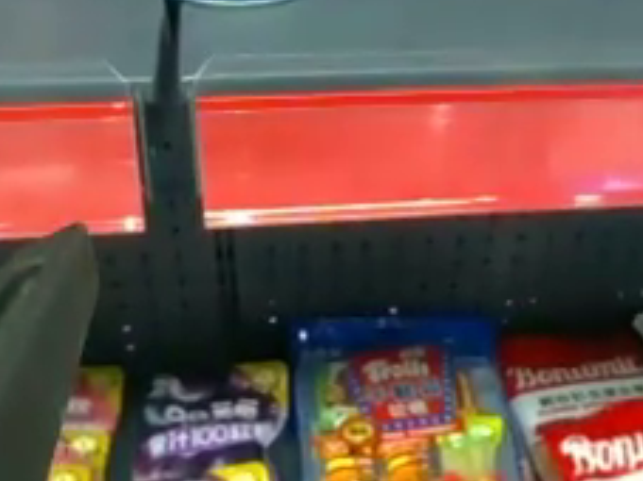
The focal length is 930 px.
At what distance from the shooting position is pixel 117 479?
65.9 cm

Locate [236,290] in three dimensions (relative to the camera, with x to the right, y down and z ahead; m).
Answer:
(-0.065, 0.040, 0.724)

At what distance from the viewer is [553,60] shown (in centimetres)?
29.3

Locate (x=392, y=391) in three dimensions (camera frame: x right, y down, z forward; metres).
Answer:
(0.053, 0.114, 0.680)

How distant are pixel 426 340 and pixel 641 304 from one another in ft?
0.690

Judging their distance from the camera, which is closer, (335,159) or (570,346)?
(335,159)

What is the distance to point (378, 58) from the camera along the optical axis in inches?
11.61

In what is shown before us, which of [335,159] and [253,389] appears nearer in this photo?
[335,159]

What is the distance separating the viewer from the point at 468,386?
27.03 inches

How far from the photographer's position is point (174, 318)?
0.737 metres

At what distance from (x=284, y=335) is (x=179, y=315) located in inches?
3.38

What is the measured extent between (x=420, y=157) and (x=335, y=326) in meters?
0.450

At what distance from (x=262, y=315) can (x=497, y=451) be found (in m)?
0.219

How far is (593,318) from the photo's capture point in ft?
2.601

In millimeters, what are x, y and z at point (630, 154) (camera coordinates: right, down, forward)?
(100, -28, 296)

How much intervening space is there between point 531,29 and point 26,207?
0.174 meters

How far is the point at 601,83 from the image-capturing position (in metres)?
0.290

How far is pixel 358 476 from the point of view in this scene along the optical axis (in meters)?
0.626

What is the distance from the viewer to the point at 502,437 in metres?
0.654

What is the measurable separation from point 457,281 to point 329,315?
0.107 meters
